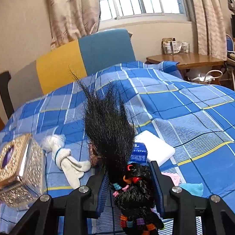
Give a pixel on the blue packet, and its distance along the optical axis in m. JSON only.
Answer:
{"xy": [138, 150], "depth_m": 0.219}

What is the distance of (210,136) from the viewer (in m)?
0.26

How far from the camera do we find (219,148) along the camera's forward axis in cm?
22.5

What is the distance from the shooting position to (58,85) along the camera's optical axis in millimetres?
910

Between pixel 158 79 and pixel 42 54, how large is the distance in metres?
1.07

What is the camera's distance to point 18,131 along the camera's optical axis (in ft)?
1.90

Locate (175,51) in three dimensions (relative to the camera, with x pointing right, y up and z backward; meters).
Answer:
(0.571, 0.686, -1.131)

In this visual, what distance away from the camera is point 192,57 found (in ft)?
3.10

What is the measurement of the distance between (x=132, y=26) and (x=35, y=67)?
93.7 centimetres

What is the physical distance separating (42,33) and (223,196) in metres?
1.50

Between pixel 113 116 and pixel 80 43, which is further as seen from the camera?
pixel 80 43

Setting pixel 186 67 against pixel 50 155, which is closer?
pixel 50 155

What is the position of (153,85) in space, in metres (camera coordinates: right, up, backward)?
(0.147, 0.136, -0.525)

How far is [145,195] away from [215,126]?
0.32 meters

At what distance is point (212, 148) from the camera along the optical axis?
0.23 metres

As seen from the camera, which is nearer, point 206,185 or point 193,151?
point 206,185

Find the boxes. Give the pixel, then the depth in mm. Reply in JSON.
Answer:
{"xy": [172, 45], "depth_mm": 1100}

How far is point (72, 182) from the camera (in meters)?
0.25

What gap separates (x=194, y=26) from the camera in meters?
1.07
